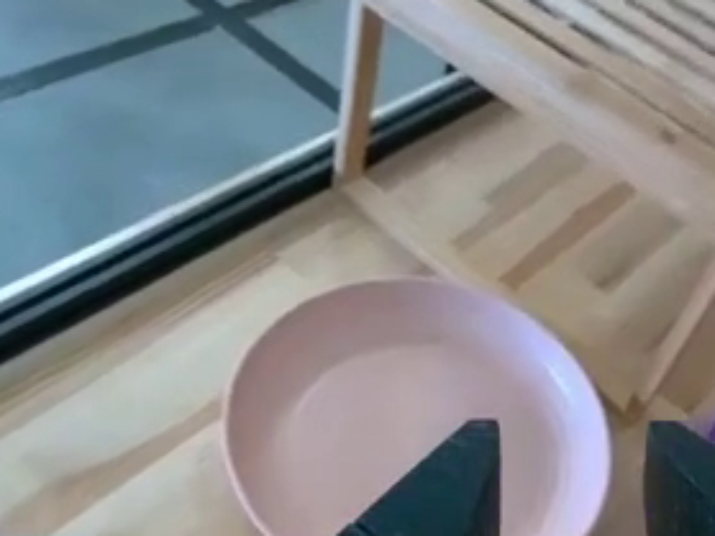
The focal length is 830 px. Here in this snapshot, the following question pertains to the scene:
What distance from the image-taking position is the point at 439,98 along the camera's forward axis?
64.0 centimetres

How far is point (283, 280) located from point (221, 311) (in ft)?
0.14

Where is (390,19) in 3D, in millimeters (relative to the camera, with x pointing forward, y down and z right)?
(458, -133, 20)

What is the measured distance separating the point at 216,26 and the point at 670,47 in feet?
6.50

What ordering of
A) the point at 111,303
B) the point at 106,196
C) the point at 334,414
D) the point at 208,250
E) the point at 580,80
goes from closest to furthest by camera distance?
the point at 580,80 → the point at 334,414 → the point at 111,303 → the point at 208,250 → the point at 106,196

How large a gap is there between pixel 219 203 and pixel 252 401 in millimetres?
142

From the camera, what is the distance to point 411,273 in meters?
0.53

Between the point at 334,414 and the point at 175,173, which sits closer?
the point at 334,414

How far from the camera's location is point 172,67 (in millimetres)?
2120

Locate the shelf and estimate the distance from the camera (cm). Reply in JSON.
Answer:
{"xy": [682, 14], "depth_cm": 45.3}

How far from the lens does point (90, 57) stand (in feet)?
6.93

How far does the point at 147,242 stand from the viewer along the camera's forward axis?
50.0 centimetres

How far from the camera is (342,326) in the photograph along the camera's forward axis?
48.2 centimetres

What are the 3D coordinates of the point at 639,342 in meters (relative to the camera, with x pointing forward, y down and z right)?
(0.506, 0.047, 0.179)

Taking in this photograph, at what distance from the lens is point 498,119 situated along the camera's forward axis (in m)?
0.65

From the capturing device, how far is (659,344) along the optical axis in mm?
504

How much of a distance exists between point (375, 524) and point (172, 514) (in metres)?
0.35

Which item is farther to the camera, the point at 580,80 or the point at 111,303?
the point at 111,303
